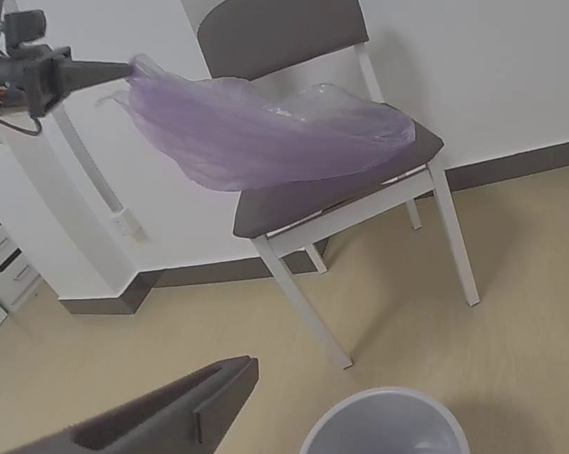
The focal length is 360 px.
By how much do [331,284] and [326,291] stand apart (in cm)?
3.2

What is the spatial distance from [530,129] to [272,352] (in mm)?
1007

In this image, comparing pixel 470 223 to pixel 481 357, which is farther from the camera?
pixel 470 223

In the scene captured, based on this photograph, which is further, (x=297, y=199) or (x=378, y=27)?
(x=378, y=27)

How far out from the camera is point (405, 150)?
579mm

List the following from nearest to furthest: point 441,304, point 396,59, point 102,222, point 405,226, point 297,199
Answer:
point 297,199
point 441,304
point 396,59
point 405,226
point 102,222

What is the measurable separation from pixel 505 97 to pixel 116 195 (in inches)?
52.16

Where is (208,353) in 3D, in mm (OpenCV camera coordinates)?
(-236, 369, 1109)

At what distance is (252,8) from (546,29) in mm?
786

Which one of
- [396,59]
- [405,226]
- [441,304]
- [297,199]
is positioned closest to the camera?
[297,199]

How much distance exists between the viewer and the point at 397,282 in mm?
958

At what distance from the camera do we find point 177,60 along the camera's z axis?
2.941 feet

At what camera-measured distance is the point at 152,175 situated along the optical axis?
1.176 metres

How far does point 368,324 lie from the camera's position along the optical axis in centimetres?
90.4

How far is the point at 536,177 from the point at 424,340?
682 mm

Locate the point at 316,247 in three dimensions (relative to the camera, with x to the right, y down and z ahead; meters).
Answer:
(0.101, 0.065, 1.187)

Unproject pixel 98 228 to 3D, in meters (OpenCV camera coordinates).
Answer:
(-0.720, 0.017, 1.430)

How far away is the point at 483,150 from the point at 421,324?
60.6 cm

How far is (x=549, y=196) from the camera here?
0.882 m

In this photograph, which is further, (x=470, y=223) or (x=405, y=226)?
(x=405, y=226)

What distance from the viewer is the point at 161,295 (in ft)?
4.963

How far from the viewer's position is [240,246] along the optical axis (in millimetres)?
1221

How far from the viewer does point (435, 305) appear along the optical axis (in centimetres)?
83.5
